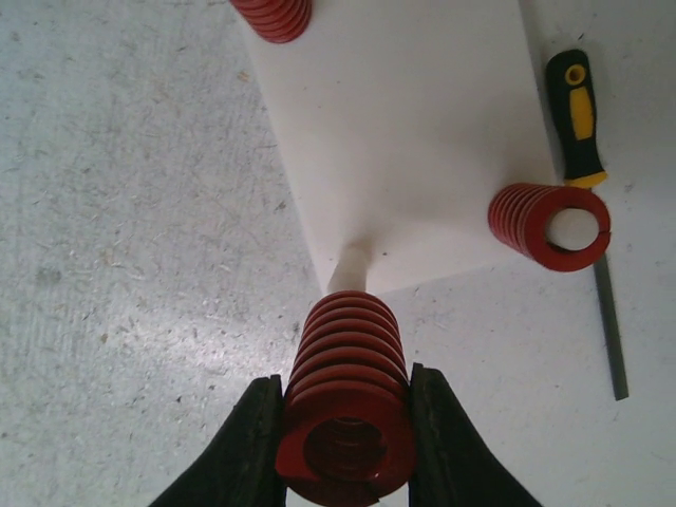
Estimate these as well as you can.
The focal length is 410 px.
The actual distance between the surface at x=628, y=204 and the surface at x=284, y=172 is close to 17.1 centimetres.
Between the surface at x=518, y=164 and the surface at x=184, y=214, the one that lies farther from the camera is the surface at x=184, y=214.
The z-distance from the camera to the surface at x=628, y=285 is 20.5 centimetres.
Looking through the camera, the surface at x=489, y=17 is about 18.1 centimetres away.
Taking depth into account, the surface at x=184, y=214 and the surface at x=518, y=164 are 16.9 centimetres apart.
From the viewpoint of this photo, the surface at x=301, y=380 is 9.2 centimetres away.
